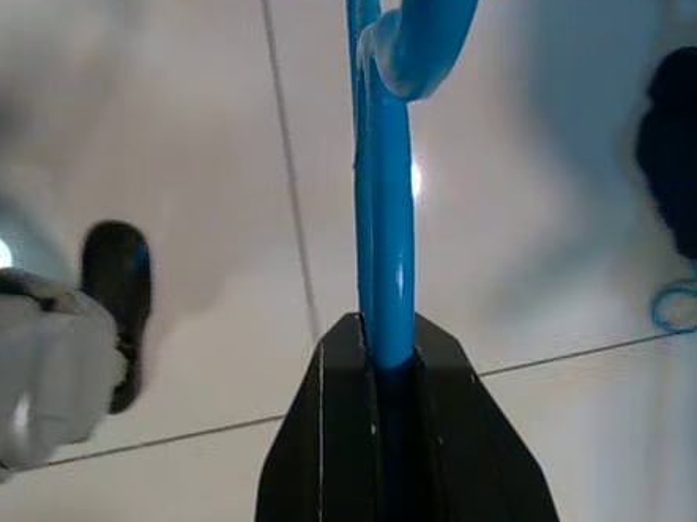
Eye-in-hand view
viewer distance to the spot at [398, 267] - 3.2 in.
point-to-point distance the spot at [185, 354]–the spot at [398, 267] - 24.4 in.
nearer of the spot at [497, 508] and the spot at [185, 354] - The spot at [497, 508].
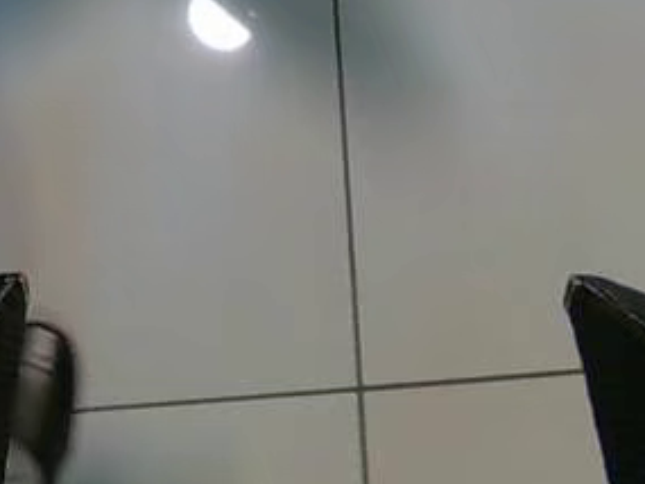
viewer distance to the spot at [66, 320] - 24.2 in.
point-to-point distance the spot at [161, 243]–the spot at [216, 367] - 3.8 in.
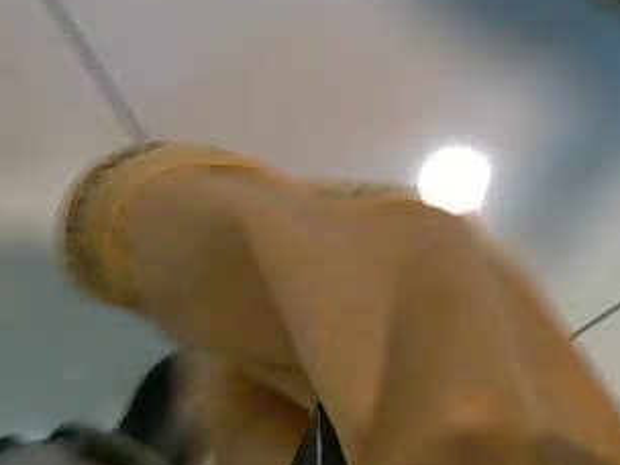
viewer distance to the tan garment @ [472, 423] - 3.3 in.
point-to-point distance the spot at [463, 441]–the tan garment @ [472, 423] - 0.1 in.
